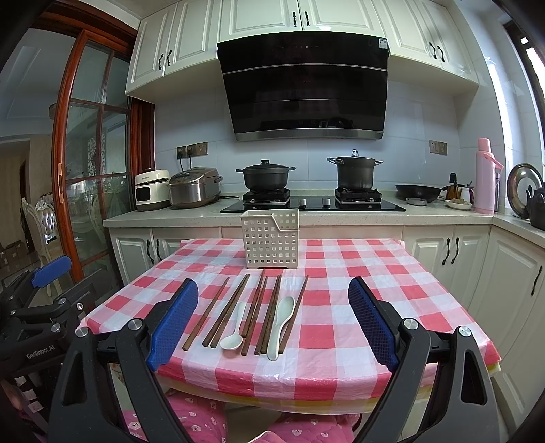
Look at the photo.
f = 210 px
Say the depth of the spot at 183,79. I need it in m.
1.015

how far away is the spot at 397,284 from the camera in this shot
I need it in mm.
422

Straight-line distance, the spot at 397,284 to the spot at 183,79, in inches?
59.1

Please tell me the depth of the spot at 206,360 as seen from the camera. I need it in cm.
25.6

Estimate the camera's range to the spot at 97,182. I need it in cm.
101.1

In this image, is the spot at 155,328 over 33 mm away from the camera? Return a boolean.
true

